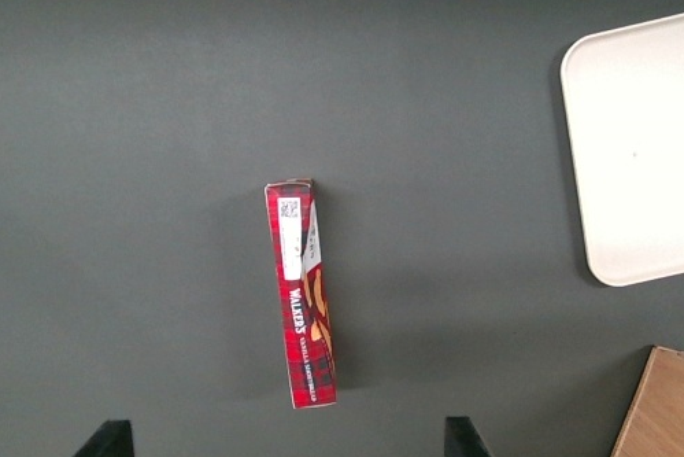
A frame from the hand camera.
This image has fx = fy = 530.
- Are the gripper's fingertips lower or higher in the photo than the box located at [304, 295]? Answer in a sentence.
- The gripper's fingertips are lower in the photo.
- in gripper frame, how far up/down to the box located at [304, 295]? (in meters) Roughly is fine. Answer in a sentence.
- In the gripper frame, the vertical correction needed to align with the box located at [304, 295] is 0.04 m down.
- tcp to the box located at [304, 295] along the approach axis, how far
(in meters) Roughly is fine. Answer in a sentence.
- The forward distance from the fingertips along the gripper's pointing direction to the box located at [304, 295] is 0.32 m.
